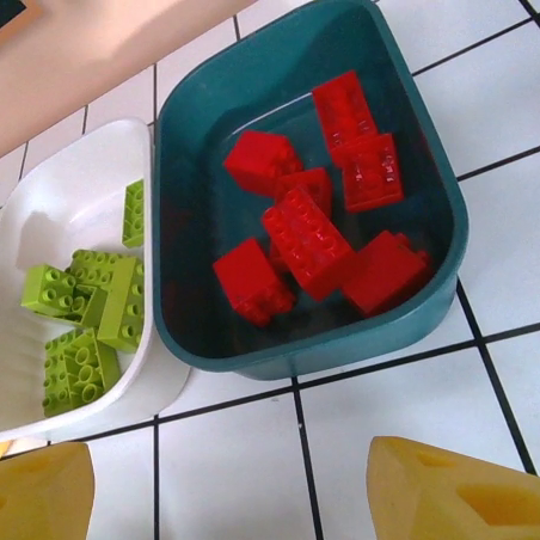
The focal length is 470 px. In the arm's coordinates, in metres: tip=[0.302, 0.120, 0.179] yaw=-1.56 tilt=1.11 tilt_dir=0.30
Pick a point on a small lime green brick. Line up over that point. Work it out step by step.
Small lime green brick: at (48, 287)
Spot straight below the gripper: (409, 533)
Error right in the image ≈ -0.212 m
Error up in the image ≈ 0.172 m
Image right, in the arm's axes = (cos(yaw), sin(yaw)) = (cos(-1.56), sin(-1.56)) = (0.011, -1.000)
Image up, in the arm's axes = (-sin(yaw), cos(yaw)) = (1.000, 0.011)
Move = error right × image right + error up × image up = -0.212 × (0.011, -1.000) + 0.172 × (1.000, 0.011) = (0.170, 0.214) m
Goal = tip + move = (0.302, 0.120) + (0.170, 0.214) = (0.472, 0.334) m
Length of the move = √(0.170² + 0.214²) = 0.273 m
Lined up before the move (within 0.02 m)? 0.273 ≥ 0.02, so no
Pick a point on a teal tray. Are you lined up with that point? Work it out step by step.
Teal tray: at (256, 86)
Spot straight below the gripper: (409, 533)
Error right in the image ≈ -0.038 m
Error up in the image ≈ 0.304 m
Image right, in the arm's axes = (cos(yaw), sin(yaw)) = (cos(-1.56), sin(-1.56)) = (0.011, -1.000)
Image up, in the arm's axes = (-sin(yaw), cos(yaw)) = (1.000, 0.011)
Move = error right × image right + error up × image up = -0.038 × (0.011, -1.000) + 0.304 × (1.000, 0.011) = (0.304, 0.041) m
Goal = tip + move = (0.302, 0.120) + (0.304, 0.041) = (0.606, 0.161) m
Length of the move = √(0.304² + 0.041²) = 0.307 m
Lined up (within 0.02 m)? 0.307 ≥ 0.02, so no
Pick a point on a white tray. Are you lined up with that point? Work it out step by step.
White tray: at (65, 209)
Spot straight below the gripper: (409, 533)
Error right in the image ≈ -0.244 m
Error up in the image ≈ 0.282 m
Image right, in the arm's axes = (cos(yaw), sin(yaw)) = (cos(-1.56), sin(-1.56)) = (0.011, -1.000)
Image up, in the arm's axes = (-sin(yaw), cos(yaw)) = (1.000, 0.011)
Move = error right × image right + error up × image up = -0.244 × (0.011, -1.000) + 0.282 × (1.000, 0.011) = (0.279, 0.247) m
Goal = tip + move = (0.302, 0.120) + (0.279, 0.247) = (0.581, 0.367) m
Length of the move = √(0.279² + 0.247²) = 0.373 m
Lined up (within 0.02 m)? 0.373 ≥ 0.02, so no
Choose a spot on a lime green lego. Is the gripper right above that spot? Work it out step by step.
Lime green lego: at (134, 194)
Spot straight below the gripper: (409, 533)
Error right in the image ≈ -0.166 m
Error up in the image ≈ 0.270 m
Image right, in the arm's axes = (cos(yaw), sin(yaw)) = (cos(-1.56), sin(-1.56)) = (0.011, -1.000)
Image up, in the arm's axes = (-sin(yaw), cos(yaw)) = (1.000, 0.011)
Move = error right × image right + error up × image up = -0.166 × (0.011, -1.000) + 0.270 × (1.000, 0.011) = (0.268, 0.169) m
Goal = tip + move = (0.302, 0.120) + (0.268, 0.169) = (0.570, 0.289) m
Length of the move = √(0.268² + 0.169²) = 0.317 m
Lined up (within 0.02 m)? 0.317 ≥ 0.02, so no
